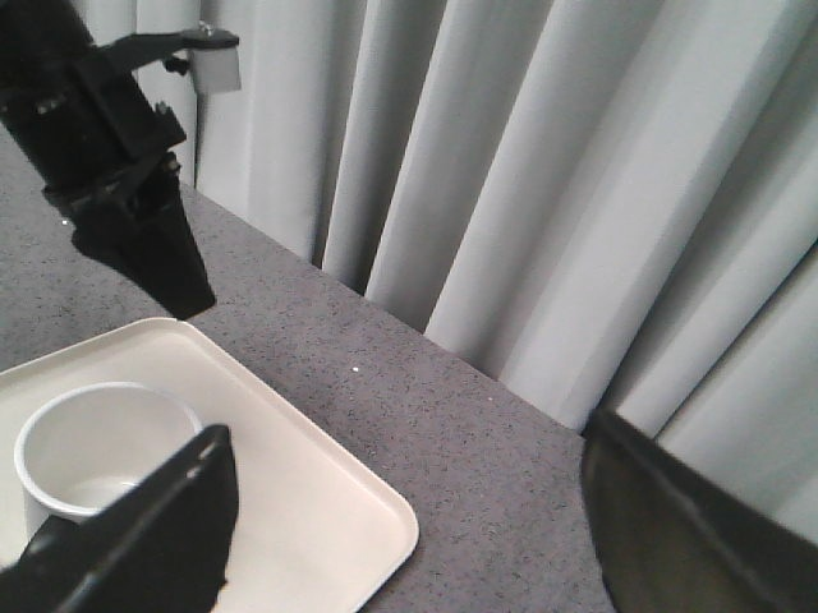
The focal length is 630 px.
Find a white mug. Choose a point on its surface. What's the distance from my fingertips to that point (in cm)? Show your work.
Where the fingertips would meet: at (421, 464), depth: about 11.7 cm
White mug: at (100, 437), depth: about 39.8 cm
Forward = object depth - fingertip depth = 39.8 - 11.7 = 28.1 cm
Right of the fingertips: about -19.4 cm
Down from the fingertips: about 6.0 cm
Distance = sqrt(forward^2 + right^2 + down^2) = sqrt(28.1^2 + (-19.4)^2 + 6.0^2) = 34.7 cm
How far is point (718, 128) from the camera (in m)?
0.441
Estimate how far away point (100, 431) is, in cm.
39.5
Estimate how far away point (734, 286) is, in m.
0.478
